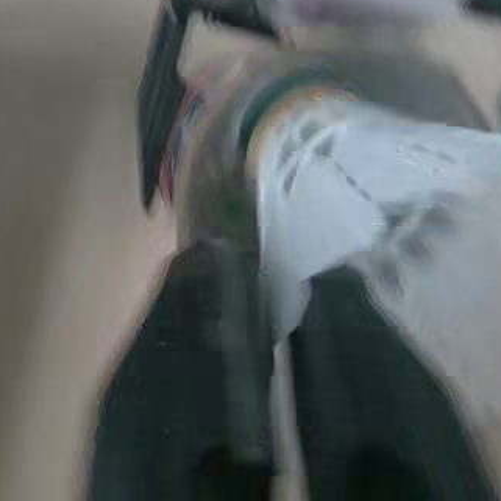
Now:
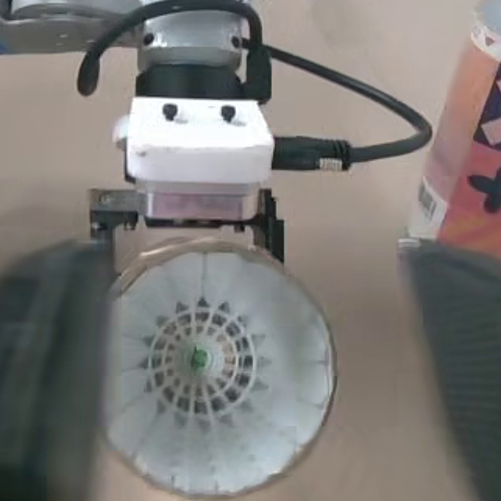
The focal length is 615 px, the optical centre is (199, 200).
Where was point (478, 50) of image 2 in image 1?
out of view
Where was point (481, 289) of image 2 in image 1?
on the gripper
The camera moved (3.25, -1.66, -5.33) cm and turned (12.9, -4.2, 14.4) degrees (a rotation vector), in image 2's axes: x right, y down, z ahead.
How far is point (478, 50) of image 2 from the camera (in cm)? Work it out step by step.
In image 1: out of view, so can't triangulate
Estimated depth ≈ 27.3 cm
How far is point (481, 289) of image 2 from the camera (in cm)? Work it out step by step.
In image 1: it moves with the camera, so can't triangulate
Estimated depth ≈ 8.2 cm
